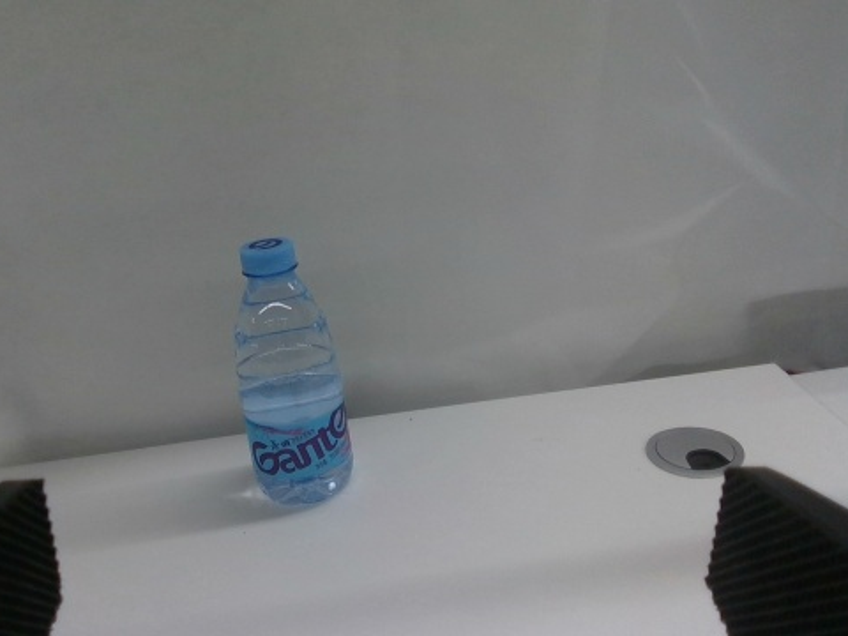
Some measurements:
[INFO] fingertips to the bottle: 37 cm
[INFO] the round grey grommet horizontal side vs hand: right
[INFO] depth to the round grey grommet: 50 cm
